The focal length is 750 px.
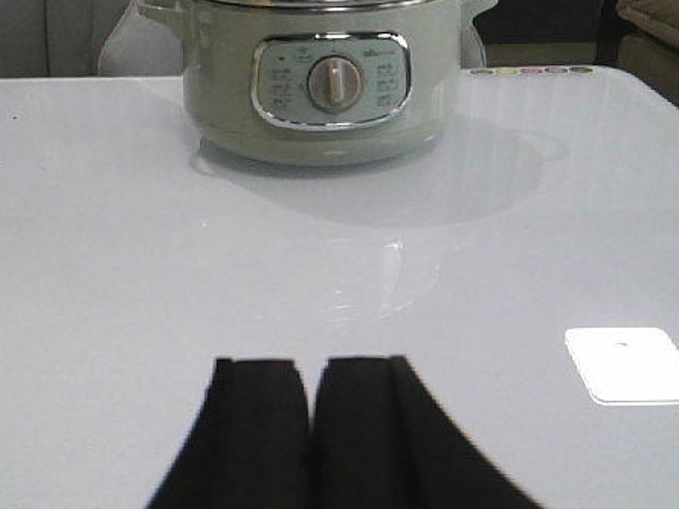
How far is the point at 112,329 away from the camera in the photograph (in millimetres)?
432

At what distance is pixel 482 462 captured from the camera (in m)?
0.09

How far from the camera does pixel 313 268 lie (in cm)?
49.0

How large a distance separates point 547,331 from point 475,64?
0.57m

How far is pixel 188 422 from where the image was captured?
36.8cm

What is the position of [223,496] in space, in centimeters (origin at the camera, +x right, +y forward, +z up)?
(-1.3, 8.6, -2.7)

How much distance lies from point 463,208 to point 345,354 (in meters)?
0.20

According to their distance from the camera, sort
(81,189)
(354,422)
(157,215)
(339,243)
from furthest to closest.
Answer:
(81,189), (157,215), (339,243), (354,422)

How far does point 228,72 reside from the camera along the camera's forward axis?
57.5cm

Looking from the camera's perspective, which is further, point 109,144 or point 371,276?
point 109,144

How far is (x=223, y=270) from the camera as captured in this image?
488 millimetres

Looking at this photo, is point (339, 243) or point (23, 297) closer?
point (23, 297)

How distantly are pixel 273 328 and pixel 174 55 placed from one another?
638 millimetres

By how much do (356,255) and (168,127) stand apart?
1.000 ft

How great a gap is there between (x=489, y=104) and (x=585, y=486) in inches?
20.08

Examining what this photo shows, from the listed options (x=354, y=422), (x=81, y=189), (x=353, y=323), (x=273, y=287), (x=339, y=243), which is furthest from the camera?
(x=81, y=189)

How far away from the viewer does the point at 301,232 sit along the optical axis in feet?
1.75

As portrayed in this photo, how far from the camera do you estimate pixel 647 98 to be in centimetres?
79.3

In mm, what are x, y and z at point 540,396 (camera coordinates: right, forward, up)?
(100, 388, -71)

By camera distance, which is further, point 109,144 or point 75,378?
point 109,144

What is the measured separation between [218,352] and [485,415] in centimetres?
14.5

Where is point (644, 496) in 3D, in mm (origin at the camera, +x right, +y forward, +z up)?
(129, 335, -102)

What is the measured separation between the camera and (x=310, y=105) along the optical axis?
55.9 cm
